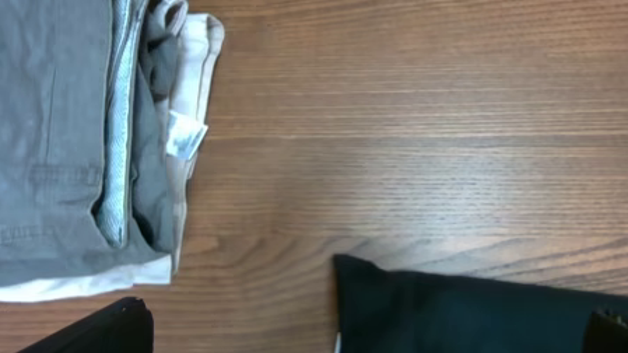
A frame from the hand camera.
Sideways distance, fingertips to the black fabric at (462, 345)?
0.079 m right

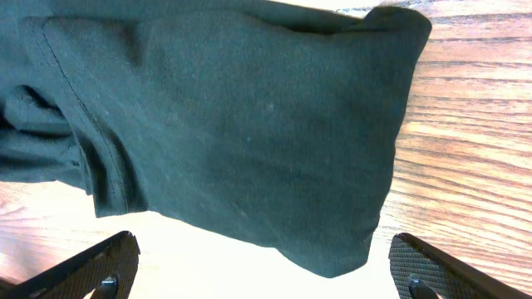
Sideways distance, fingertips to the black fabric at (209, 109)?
0.032 m left

